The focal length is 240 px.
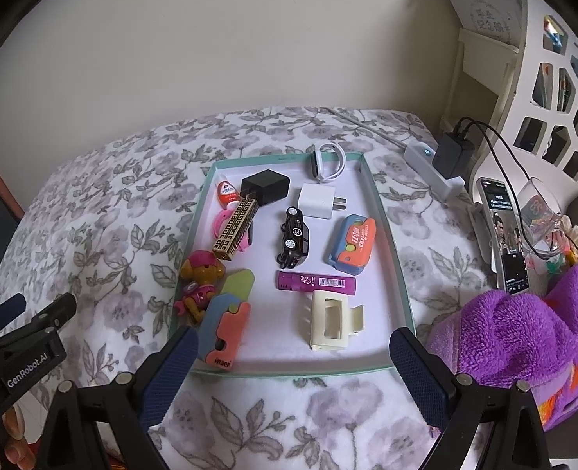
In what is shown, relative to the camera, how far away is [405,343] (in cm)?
8.5

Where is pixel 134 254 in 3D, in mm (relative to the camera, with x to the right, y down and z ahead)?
(-222, 23, 293)

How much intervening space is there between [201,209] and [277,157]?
0.13 m

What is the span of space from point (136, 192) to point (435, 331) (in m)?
0.50

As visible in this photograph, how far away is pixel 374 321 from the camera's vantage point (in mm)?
217

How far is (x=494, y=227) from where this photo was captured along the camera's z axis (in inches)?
8.69

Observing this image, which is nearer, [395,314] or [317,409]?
[317,409]

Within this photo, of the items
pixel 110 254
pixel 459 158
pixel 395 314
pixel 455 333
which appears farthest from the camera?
pixel 110 254

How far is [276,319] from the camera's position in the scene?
22.7 cm

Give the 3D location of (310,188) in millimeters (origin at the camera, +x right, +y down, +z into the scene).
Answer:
(26, -58, 295)

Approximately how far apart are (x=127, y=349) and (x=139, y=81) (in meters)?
0.64

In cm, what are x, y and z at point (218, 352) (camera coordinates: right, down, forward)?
(-6.2, 10.1, 18.4)

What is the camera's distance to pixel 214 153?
0.42 m

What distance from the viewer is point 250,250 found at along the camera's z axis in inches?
10.95

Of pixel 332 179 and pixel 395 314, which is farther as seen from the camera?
pixel 332 179

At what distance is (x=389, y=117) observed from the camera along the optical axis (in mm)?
475

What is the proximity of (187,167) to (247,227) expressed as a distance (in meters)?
0.23

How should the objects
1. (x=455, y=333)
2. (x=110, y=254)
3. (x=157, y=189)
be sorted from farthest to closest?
(x=157, y=189)
(x=110, y=254)
(x=455, y=333)

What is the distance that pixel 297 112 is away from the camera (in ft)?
1.62

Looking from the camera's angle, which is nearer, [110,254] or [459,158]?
[459,158]

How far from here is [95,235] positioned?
1.076ft

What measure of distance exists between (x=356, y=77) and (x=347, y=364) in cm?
57.5

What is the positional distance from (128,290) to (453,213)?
47.0 centimetres
